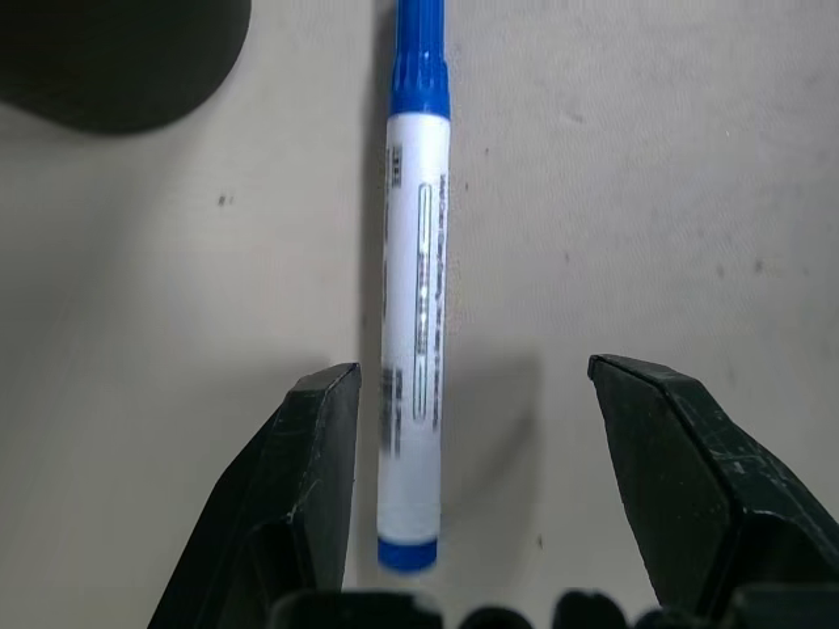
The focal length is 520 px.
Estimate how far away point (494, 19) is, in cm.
11.8
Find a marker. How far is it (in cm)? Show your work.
Pixel: (417, 353)
Endpoints: (383, 286), (445, 287)
Apparent size = √((445 - 383)² + (287 - 286)²) = 62 px
Actual size ≈ 1.4 cm
Distance from the camera = focal length × actual size / apparent size = 520 × 1.4 / 62 = 11.7 cm
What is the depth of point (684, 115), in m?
0.125
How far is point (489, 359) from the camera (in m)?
0.127
